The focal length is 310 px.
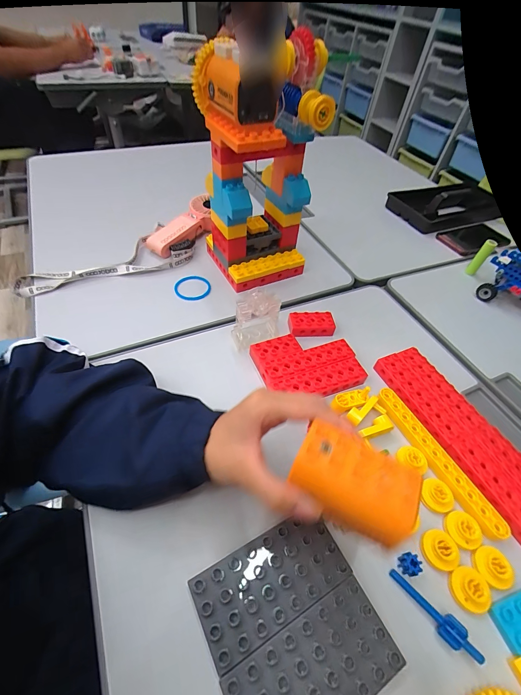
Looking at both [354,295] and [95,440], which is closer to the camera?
[95,440]

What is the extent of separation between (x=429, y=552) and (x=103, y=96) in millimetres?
1783

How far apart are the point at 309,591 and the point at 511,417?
0.34m

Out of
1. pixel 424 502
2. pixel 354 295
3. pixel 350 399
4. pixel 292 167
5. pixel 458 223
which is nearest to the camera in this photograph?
pixel 424 502

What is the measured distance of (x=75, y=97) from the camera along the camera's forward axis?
1.25 m

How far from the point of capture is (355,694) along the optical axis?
8.77 inches

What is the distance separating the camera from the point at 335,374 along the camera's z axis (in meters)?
0.39

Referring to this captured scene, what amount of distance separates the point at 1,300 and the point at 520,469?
1.74 meters

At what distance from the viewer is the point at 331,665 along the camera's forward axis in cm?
23.1

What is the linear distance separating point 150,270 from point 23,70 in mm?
1689

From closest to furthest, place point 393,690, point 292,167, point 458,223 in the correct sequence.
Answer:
1. point 393,690
2. point 292,167
3. point 458,223

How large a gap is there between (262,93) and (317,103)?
2.51 inches

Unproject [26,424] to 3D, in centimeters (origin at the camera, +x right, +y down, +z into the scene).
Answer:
(-20.8, 6.8, 27.8)

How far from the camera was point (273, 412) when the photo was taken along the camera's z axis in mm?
240

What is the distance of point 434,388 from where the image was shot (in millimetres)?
388

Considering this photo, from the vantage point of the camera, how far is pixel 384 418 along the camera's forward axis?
0.36 metres

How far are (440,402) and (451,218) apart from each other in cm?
50.6

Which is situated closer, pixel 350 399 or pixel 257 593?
pixel 257 593

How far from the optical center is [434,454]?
1.123 feet

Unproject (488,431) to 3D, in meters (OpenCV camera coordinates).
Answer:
(0.260, 0.095, 0.355)

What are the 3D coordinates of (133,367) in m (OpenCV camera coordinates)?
(-0.133, 0.021, 0.327)

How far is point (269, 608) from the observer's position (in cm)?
25.1

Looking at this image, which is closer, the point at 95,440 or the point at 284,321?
the point at 95,440
